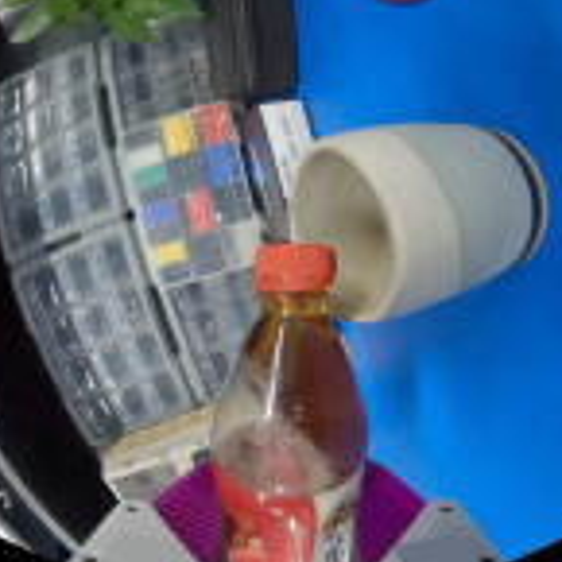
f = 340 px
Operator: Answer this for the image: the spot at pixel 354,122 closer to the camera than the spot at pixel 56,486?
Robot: Yes.
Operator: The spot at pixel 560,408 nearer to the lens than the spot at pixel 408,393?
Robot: Yes.
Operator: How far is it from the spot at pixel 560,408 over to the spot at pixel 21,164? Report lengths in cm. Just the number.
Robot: 57.7
